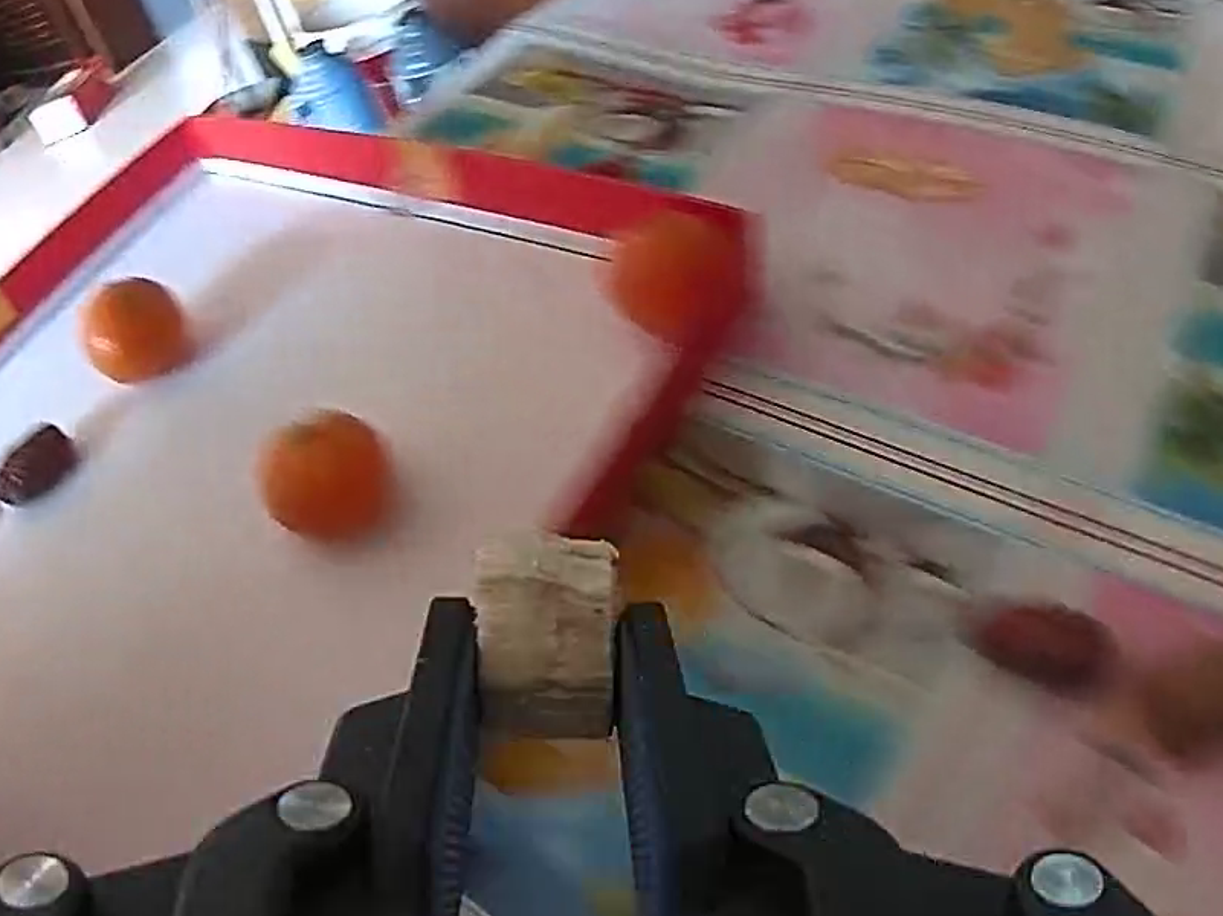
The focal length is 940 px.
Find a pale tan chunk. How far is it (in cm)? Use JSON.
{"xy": [544, 631], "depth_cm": 11.3}
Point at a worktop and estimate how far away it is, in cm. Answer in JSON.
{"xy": [985, 208], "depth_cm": 26.3}
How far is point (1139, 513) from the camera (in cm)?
18.0
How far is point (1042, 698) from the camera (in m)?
0.160
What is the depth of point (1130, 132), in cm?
26.9
